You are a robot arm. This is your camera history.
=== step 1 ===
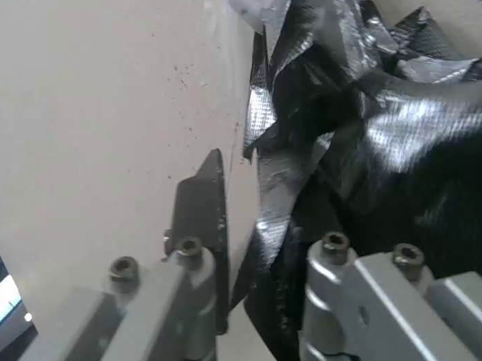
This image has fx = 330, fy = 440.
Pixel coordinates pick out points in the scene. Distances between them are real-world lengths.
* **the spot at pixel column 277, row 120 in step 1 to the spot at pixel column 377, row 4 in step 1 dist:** 58mm
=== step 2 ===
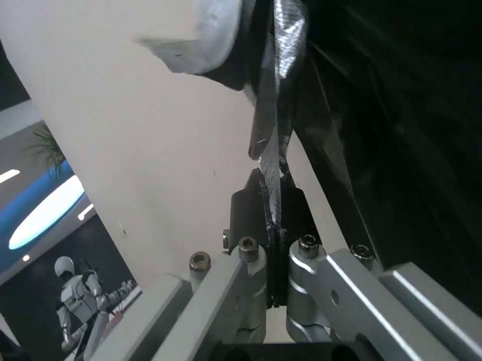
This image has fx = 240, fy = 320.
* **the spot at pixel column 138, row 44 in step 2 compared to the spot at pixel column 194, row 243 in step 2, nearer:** The spot at pixel column 138, row 44 in step 2
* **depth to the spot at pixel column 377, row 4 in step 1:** 138mm
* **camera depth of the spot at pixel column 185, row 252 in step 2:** 776mm
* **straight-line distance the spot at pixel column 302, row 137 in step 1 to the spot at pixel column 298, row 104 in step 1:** 9mm
